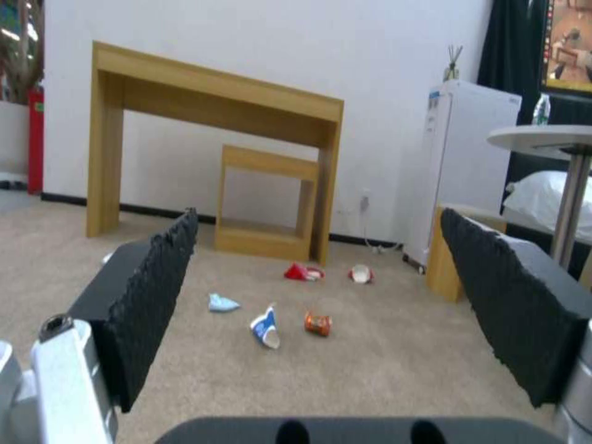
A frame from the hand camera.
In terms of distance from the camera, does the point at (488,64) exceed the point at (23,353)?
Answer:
yep
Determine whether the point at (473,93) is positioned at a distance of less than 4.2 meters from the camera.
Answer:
yep
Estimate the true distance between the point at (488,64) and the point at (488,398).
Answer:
around 2.41 meters
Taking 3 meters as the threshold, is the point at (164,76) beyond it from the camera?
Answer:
nope
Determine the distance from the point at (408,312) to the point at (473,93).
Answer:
around 1.25 meters
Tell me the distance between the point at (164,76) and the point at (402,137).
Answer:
around 1.87 meters
